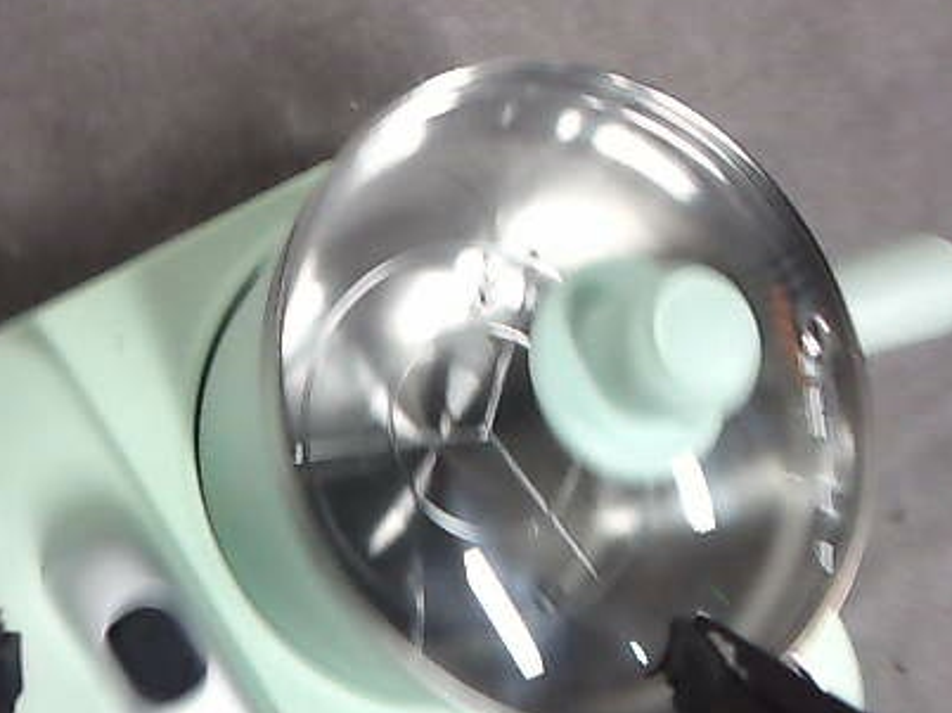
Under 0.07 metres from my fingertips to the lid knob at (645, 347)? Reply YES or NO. NO.
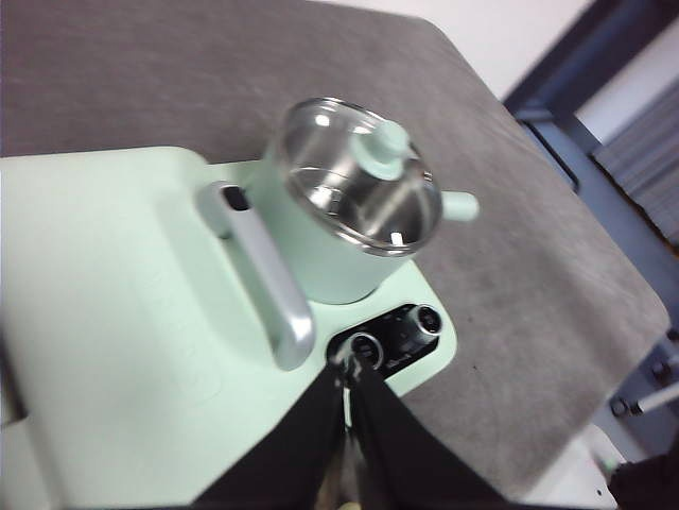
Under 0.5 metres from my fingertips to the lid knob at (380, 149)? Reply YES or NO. YES.
